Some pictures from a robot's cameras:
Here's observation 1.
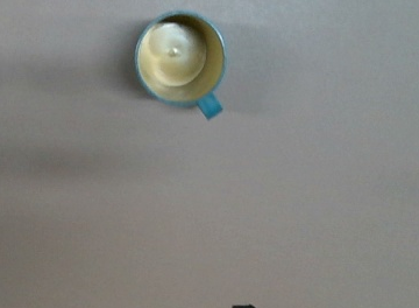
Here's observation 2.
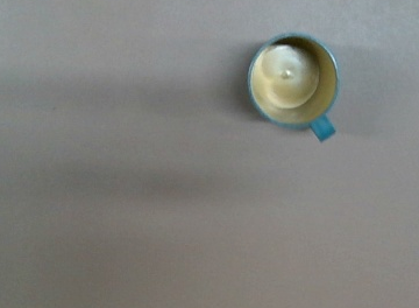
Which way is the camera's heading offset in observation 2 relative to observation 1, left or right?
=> Left.
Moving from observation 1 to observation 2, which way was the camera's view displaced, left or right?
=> Left.
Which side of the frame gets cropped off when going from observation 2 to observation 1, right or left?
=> Left.
